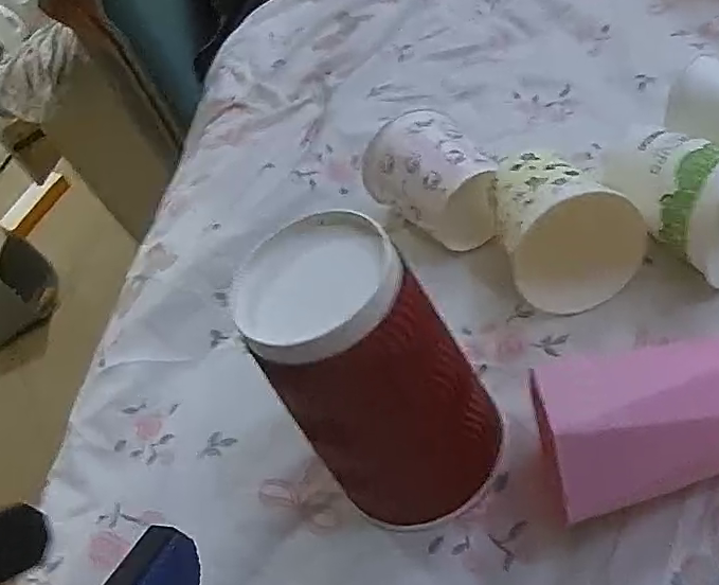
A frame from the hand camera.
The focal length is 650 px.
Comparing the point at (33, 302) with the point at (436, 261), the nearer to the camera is the point at (436, 261).
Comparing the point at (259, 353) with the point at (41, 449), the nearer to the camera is the point at (259, 353).
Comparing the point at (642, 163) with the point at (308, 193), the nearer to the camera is the point at (642, 163).
